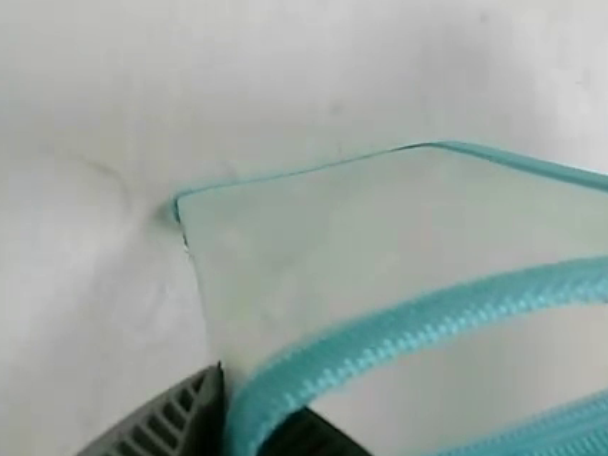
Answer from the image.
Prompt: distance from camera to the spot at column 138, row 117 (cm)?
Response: about 30.2 cm

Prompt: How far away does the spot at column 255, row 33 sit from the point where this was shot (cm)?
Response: about 31.0 cm

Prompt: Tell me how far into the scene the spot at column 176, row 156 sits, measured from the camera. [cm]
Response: about 30.1 cm

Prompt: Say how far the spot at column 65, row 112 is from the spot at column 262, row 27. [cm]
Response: about 10.2 cm

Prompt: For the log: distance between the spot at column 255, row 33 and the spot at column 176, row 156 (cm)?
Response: about 7.0 cm

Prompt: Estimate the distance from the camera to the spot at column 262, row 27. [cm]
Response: about 31.0 cm

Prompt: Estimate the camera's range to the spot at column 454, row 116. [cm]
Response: about 30.9 cm

